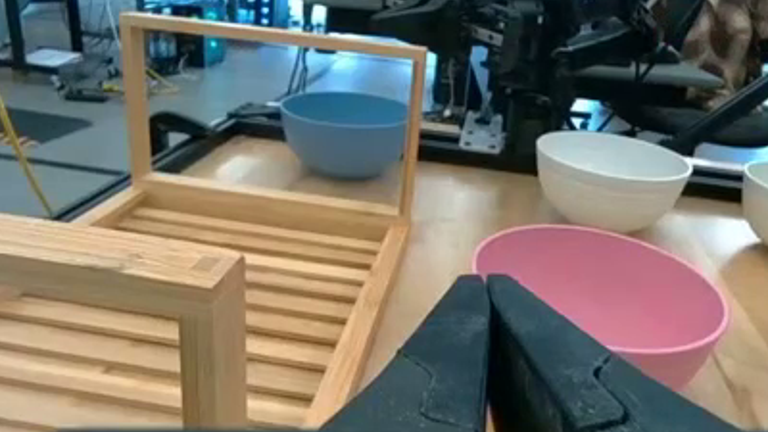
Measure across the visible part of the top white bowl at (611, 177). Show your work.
Real span ≈ 12.9 cm
Edges: (538, 168), (677, 196)
Apparent span = √((677 - 538)² + (196 - 168)²) = 142 px
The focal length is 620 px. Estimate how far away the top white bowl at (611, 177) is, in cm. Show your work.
Distance from the camera = focal length · real span / apparent span = 620 · 12.9 / 142 = 56.3 cm
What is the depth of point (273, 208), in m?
0.544
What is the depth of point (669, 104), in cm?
116.1
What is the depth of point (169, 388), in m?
0.338
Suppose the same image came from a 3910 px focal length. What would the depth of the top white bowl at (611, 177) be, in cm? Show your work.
Distance from the camera = focal length · real span / apparent span = 3910 · 12.9 / 142 = 355.2 cm
